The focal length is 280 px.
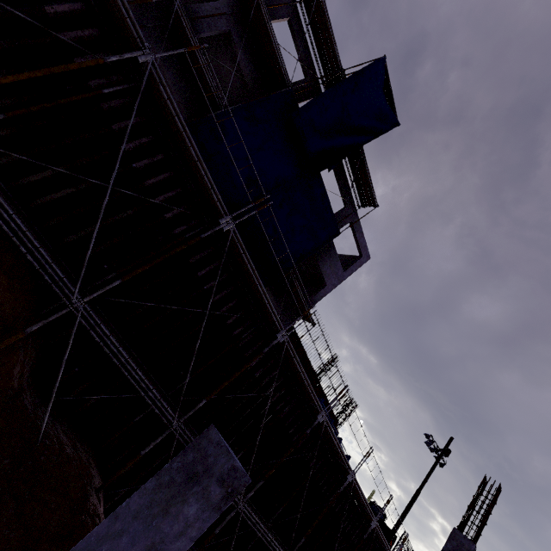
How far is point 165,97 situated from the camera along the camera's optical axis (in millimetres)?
6242

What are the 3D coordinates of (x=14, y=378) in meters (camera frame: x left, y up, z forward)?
(5.59, -2.20, 5.89)

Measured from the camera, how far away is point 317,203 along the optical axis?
15258 mm

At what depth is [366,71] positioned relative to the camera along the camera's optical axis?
15.8 meters

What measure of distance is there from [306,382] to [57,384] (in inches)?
278

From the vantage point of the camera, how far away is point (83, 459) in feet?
22.1

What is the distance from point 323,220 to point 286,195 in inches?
112

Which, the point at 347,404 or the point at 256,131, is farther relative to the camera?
the point at 347,404

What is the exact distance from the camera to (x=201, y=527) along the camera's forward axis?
318 cm

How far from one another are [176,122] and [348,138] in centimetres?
1123

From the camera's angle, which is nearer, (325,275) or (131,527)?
(131,527)

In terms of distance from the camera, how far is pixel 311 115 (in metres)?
13.8

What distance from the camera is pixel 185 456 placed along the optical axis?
3.47m

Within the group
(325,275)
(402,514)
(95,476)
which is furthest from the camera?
(402,514)

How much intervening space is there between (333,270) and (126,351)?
14.5 m

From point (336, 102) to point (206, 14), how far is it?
7.29 m

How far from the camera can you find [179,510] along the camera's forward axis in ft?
9.84

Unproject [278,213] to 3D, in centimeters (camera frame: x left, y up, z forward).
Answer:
(-15, 312, 1396)

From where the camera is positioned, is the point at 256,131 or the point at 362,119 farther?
the point at 362,119

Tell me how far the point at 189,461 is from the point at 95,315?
182 inches

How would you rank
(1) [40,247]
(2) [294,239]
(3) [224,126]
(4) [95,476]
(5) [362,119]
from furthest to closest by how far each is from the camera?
1. (5) [362,119]
2. (2) [294,239]
3. (3) [224,126]
4. (4) [95,476]
5. (1) [40,247]

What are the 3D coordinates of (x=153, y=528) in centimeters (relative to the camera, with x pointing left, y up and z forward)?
(127, -263, 286)

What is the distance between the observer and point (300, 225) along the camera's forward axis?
14844mm
